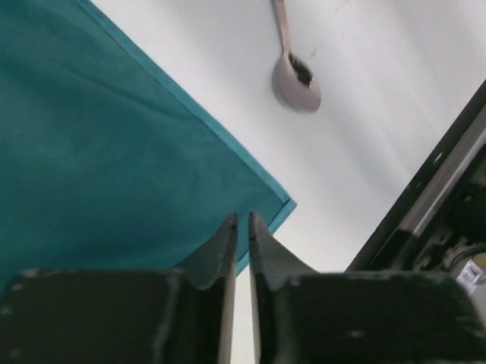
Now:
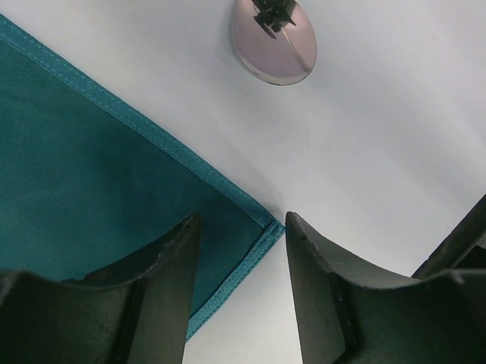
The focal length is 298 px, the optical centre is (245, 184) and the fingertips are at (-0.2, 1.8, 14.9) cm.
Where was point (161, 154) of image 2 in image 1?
[229, 152]
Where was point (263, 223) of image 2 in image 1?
[283, 200]
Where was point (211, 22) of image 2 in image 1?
[261, 73]
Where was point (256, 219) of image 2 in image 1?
[280, 197]
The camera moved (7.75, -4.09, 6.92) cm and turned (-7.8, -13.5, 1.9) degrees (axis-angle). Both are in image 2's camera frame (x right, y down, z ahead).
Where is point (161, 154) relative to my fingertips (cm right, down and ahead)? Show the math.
In image 1: (229, 152)
Lens distortion: small
Corrected for the turn = (229, 152) rotated by (7.8, 13.5, -1.9) degrees = (299, 108)
Disparity in x = 299 - 161 = 138 px
Pixels from centre = 299 - 245 = 54 px
Depth = (focal length × move right - pixels from centre × move ahead) / disparity = (298 × 7.75 - 54 × 6.92) / 138 = (2309.5 - 373.68) / 138 = 1935.82 / 138 = 14.0 cm
Right of the camera = (x - centre x) × depth / focal length = (161 - 245) × 14.0 / 298 = -3.9 cm
Down from the camera = (y - centre y) × depth / focal length = (154 - 184) × 14.0 / 298 = -1.4 cm
Offset = (right, down, depth) - fingertips = (-3.9, -1.4, 14.0) - (-0.2, 1.8, 14.9) = (-3.7, -3.2, -0.9) cm
Between the fingers? no
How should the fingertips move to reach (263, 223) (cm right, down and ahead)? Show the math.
In image 1: (283, 200)
Lens distortion: small
Corrected for the turn = (283, 200) rotated by (7.8, 13.5, -1.9) degrees = (358, 156)
Disparity in x = 358 - 263 = 95 px
Pixels from centre = 358 - 245 = 113 px
Depth = (focal length × move right - pixels from centre × move ahead) / disparity = (298 × 7.75 - 113 × 6.92) / 95 = (2309.5 - 781.96) / 95 = 1527.54 / 95 = 16.1 cm
Right of the camera = (x - centre x) × depth / focal length = (263 - 245) × 16.1 / 298 = 1.0 cm
Down from the camera = (y - centre y) × depth / focal length = (223 - 184) × 16.1 / 298 = 2.1 cm
Offset = (right, down, depth) - fingertips = (1.0, 2.1, 16.1) - (-0.2, 1.8, 14.9) = (1.2, 0.3, 1.2) cm
Between the fingers? maybe
